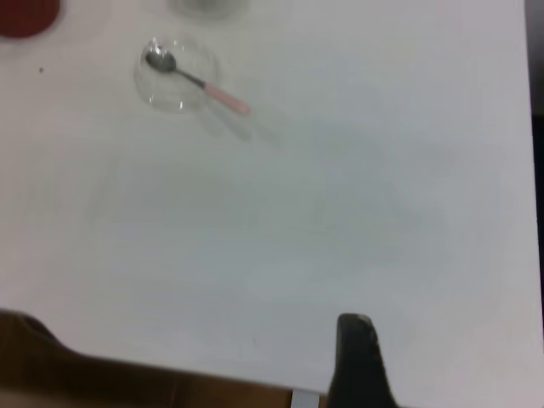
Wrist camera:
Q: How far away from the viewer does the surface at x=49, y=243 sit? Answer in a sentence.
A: The camera is separated from the surface at x=49, y=243 by 0.460 m.
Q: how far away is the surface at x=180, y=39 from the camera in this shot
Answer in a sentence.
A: Along the camera's viewing axis, the surface at x=180, y=39 is 0.550 m out.
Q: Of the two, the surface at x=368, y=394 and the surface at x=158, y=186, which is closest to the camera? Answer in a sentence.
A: Comparing the surface at x=368, y=394 and the surface at x=158, y=186, the smaller distance from the camera belongs to the surface at x=368, y=394.
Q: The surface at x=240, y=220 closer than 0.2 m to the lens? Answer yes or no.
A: no
